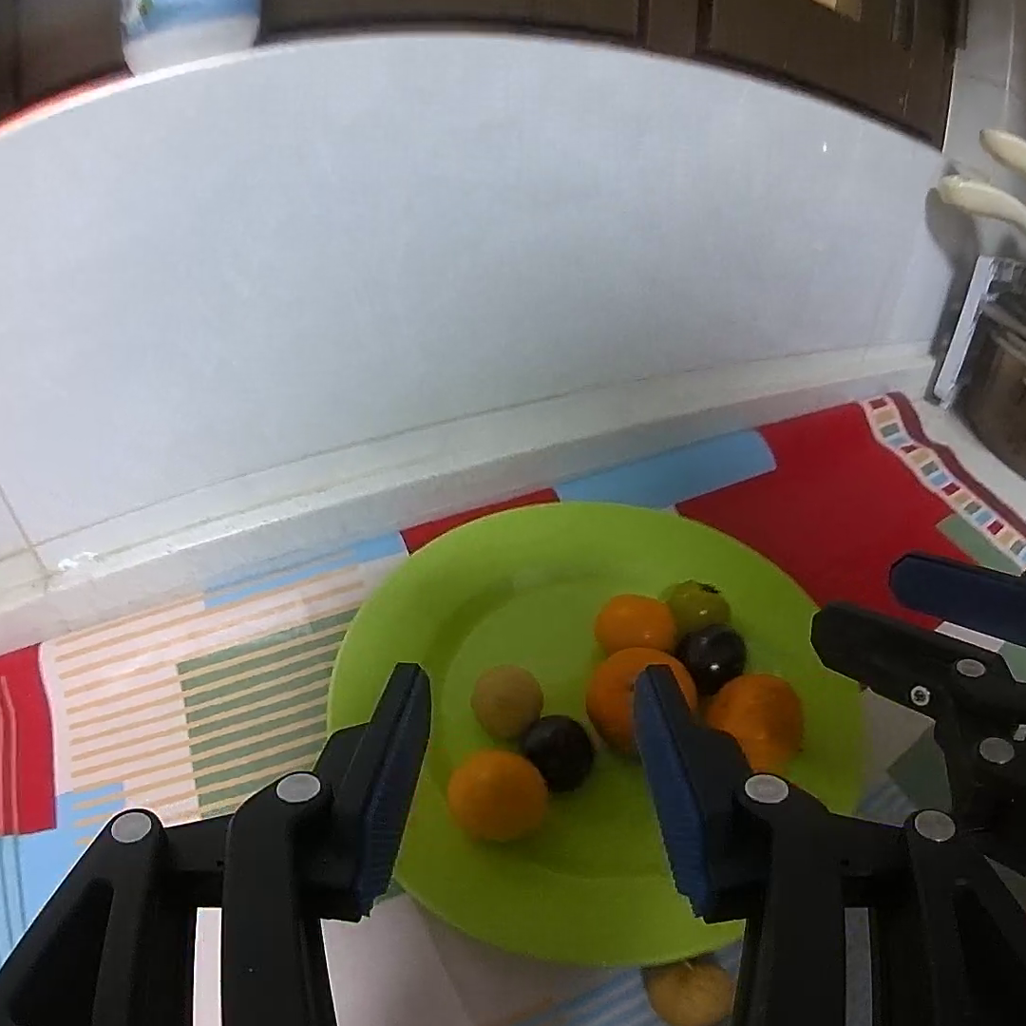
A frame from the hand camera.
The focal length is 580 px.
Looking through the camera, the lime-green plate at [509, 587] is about 0.272 m away.
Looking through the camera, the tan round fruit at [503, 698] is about 0.208 m away.
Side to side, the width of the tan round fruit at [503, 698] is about 0.026 m.
